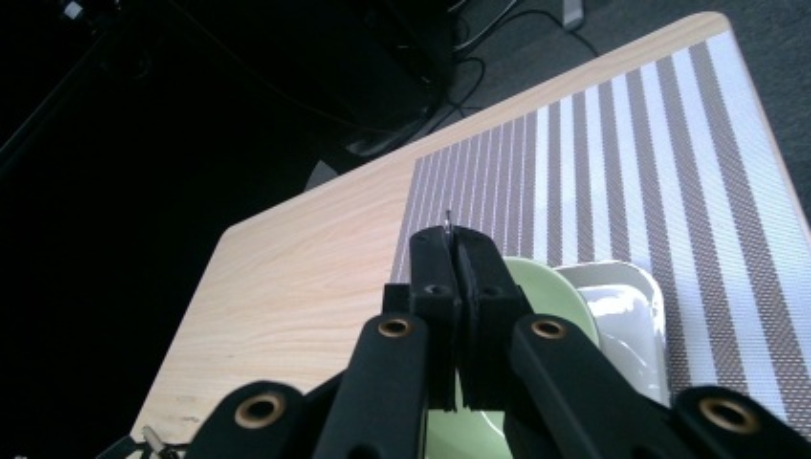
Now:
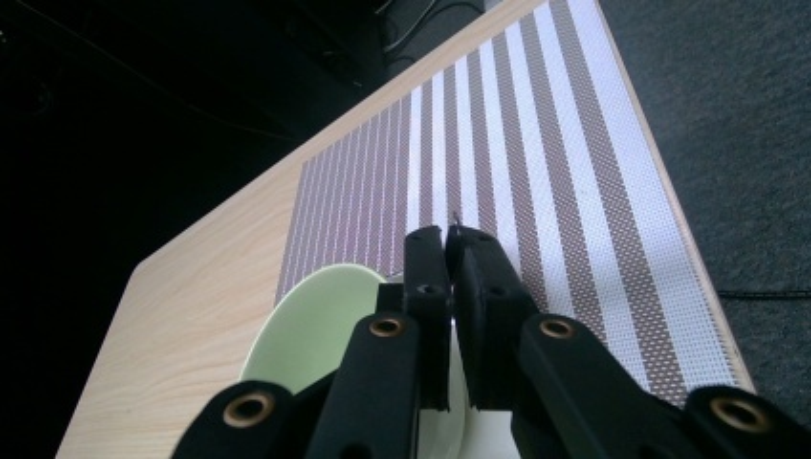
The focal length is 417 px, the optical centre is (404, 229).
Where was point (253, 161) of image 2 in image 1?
[316, 142]
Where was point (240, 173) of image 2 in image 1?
[302, 152]
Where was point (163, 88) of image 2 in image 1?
[246, 65]
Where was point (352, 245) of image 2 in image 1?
hidden
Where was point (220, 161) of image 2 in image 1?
[287, 139]
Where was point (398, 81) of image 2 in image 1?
[520, 98]
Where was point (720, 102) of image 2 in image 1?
[806, 143]
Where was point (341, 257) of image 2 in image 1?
hidden
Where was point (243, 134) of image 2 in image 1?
[312, 116]
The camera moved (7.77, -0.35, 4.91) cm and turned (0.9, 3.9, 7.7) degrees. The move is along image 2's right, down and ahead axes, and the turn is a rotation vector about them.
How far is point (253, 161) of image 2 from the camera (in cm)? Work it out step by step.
Same point in image 1: (316, 142)
Lens distortion: small
Without the rotation = (316, 142) rotated by (-0.9, -3.9, -7.7) degrees = (276, 162)
Shift in x = 276 - 253 = 23 px
Pixels from centre = 276 - 404 = -128 px
Depth = (focal length * move right - pixels from centre * move ahead) / shift = (417 * 7.77 - (-128) * 4.91) / 23 = (3240.09 - (-628.48)) / 23 = 3868.57 / 23 = 168.2 cm
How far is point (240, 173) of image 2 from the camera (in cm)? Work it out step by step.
Same point in image 1: (302, 152)
Lens distortion: small
Without the rotation = (302, 152) rotated by (-0.9, -3.9, -7.7) degrees = (263, 174)
Shift in x = 263 - 240 = 23 px
Pixels from centre = 263 - 404 = -141 px
Depth = (focal length * move right - pixels from centre * move ahead) / shift = (417 * 7.77 - (-141) * 4.91) / 23 = (3240.09 - (-692.31)) / 23 = 3932.4 / 23 = 171.0 cm
